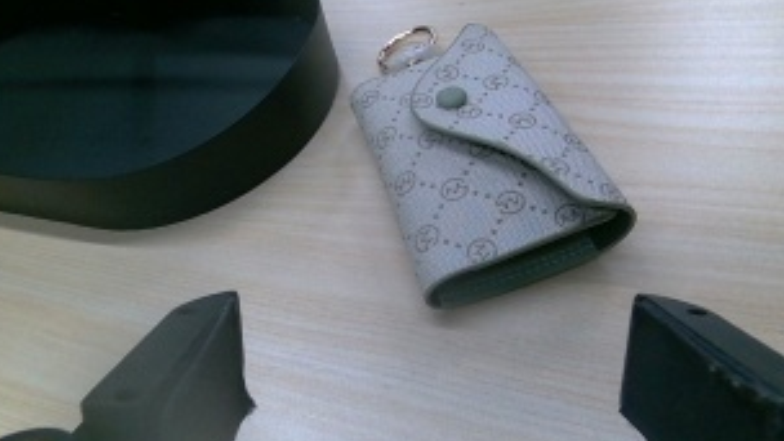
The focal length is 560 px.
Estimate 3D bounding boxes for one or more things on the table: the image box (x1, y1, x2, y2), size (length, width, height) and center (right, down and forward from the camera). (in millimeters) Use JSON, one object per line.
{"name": "gray patterned key pouch", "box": [351, 26, 634, 307], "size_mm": [149, 63, 29], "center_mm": [18, -39, 213]}

